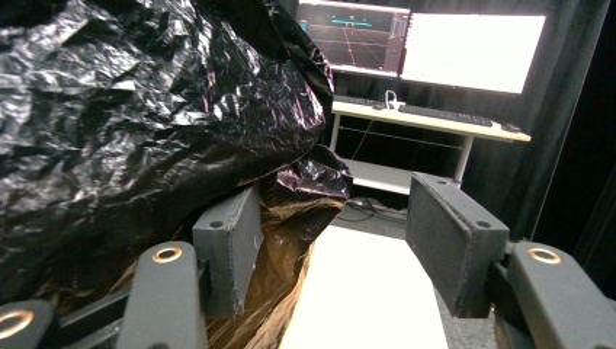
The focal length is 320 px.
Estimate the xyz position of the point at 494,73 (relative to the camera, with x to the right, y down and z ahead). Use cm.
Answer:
(88.8, -47.8, 148.7)

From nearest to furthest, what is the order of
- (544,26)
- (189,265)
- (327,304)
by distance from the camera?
(189,265)
(327,304)
(544,26)

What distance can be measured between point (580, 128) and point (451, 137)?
838 millimetres

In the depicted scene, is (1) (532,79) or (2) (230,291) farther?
(1) (532,79)

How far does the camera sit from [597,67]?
36.54 inches

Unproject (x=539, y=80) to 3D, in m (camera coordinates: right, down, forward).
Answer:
(1.254, -0.505, 1.691)

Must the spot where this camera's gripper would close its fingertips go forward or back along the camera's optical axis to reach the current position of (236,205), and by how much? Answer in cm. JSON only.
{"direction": "back", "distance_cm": 3.4}

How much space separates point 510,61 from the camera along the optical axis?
1.443 m

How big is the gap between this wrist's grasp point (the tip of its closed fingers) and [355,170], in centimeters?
180.9

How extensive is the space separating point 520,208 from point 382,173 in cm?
86.3

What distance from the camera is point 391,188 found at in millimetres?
1833

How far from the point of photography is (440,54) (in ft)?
5.198

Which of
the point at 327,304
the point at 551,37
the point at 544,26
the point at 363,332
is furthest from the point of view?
the point at 551,37

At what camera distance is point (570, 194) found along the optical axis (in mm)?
1031

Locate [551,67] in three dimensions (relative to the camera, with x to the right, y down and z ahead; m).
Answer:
(1.294, -0.565, 1.662)

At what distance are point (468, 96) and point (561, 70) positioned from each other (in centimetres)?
46.0

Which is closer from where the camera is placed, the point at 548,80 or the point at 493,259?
the point at 493,259

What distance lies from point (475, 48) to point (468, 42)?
45 millimetres

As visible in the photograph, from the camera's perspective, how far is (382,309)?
393 millimetres

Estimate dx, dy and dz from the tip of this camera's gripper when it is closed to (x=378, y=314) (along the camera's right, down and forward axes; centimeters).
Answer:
(7.8, 16.5, 27.1)

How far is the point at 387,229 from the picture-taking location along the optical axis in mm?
1902

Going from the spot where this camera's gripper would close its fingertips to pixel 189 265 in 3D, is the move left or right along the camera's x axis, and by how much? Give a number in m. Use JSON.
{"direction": "left", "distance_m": 0.032}

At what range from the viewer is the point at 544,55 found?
165.9 centimetres

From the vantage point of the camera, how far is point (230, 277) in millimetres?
71

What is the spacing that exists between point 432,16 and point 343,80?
550 mm

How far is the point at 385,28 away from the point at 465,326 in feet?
4.718

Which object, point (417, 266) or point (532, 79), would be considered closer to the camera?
point (417, 266)
